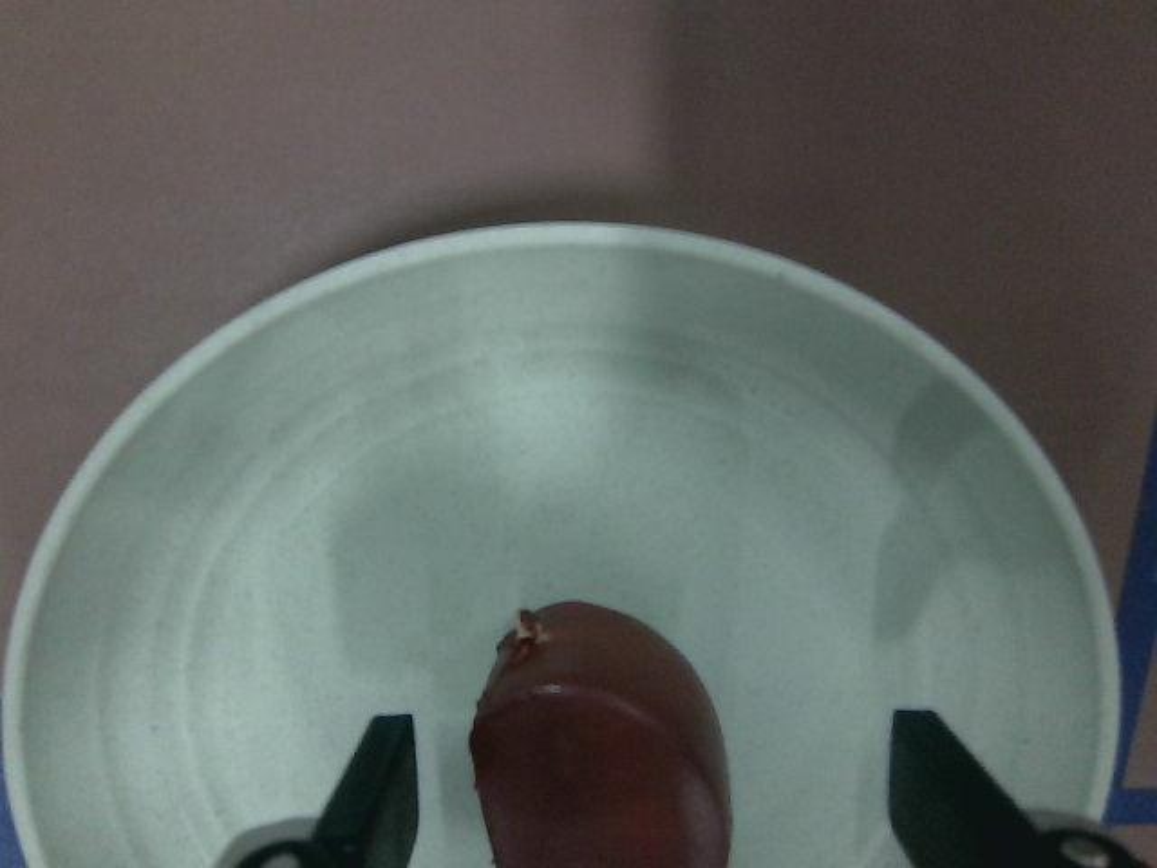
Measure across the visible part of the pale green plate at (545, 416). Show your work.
True size ≈ 17.4 cm
Edges: (37, 546), (1091, 546)
Size in the image = 1091 − 37 = 1054 px
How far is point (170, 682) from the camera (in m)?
0.162
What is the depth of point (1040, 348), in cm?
16.1
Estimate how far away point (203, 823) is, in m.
0.171
